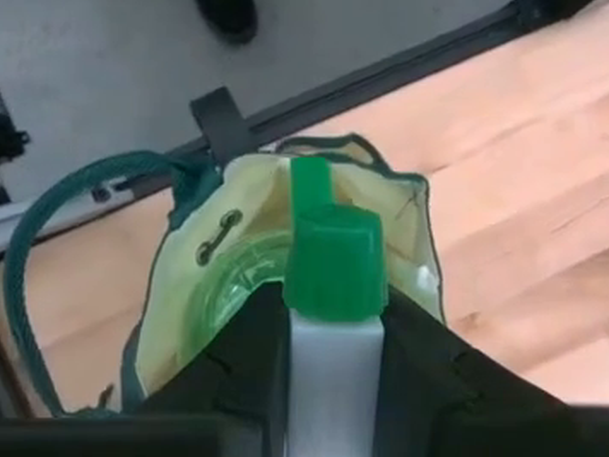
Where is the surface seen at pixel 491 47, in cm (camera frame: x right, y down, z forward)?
(12.1, -11.8, 36.4)

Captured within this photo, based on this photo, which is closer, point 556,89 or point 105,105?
point 556,89

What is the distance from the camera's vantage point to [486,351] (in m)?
0.369

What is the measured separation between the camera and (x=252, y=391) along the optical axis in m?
0.064

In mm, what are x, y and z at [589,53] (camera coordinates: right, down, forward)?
(187, -115, 372)

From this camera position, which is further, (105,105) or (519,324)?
(105,105)

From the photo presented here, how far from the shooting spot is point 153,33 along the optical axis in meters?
1.106

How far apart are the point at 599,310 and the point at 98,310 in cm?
32.3

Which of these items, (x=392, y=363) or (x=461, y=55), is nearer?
(x=392, y=363)

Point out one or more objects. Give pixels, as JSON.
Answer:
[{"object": "green handle", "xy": [16, 274]}]

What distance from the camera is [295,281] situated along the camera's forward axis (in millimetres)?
88

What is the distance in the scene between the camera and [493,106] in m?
0.364

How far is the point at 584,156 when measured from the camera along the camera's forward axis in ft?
1.226

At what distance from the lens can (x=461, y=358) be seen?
0.074 meters

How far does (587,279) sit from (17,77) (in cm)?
108.5

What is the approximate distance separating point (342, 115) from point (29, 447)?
0.330 m

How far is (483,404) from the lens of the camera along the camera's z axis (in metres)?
0.063

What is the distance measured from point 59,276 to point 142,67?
0.875 metres
